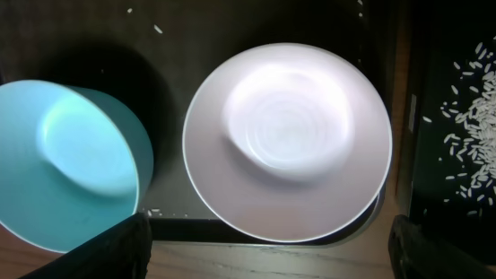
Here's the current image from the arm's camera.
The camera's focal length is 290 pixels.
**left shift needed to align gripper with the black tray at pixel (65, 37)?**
yes

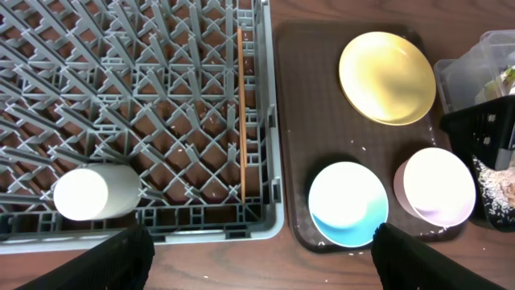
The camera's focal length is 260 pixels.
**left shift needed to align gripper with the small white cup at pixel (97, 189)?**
yes

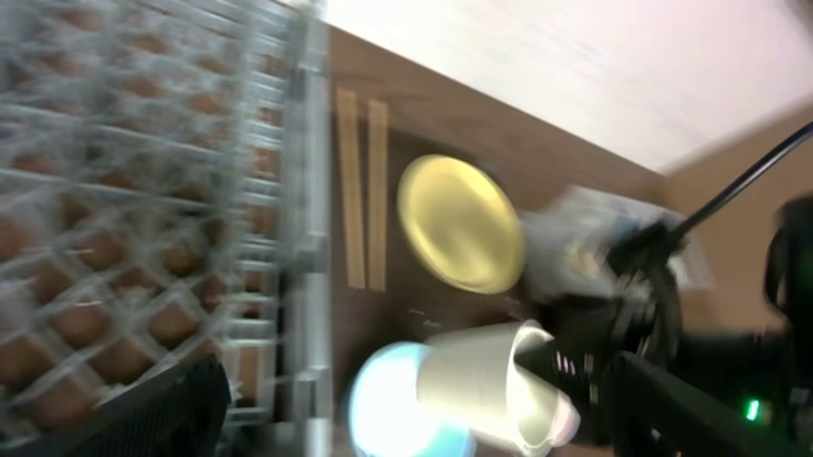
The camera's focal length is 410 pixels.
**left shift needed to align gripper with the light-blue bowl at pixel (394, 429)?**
yes

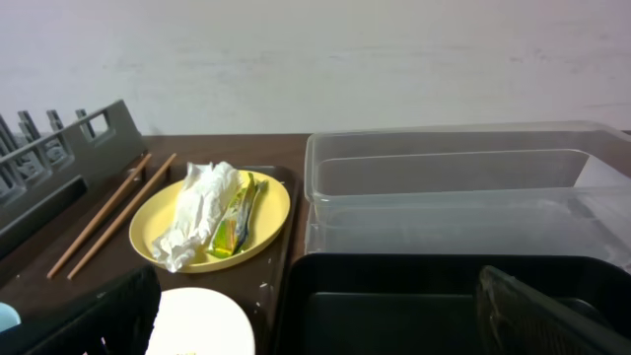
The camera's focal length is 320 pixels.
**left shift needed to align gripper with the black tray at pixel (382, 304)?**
no

